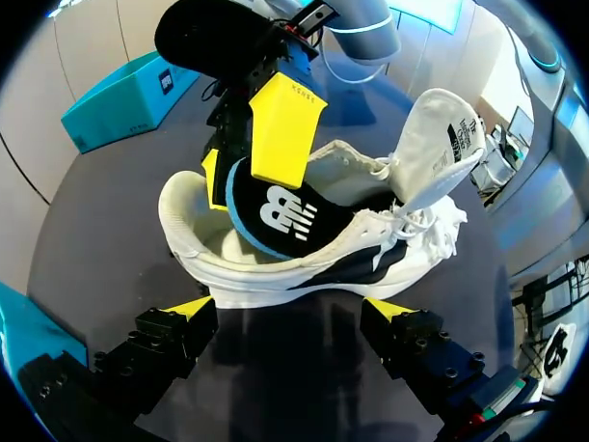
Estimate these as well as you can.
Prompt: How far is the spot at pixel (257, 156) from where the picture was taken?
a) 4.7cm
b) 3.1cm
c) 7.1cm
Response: c)

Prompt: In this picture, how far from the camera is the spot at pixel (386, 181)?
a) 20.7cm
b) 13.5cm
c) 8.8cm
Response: b)

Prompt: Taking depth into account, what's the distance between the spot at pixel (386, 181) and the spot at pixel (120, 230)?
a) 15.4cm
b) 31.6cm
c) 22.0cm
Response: b)

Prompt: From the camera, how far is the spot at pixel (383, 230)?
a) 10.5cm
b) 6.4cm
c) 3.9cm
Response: a)

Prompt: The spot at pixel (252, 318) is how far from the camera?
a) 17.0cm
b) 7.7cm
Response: a)

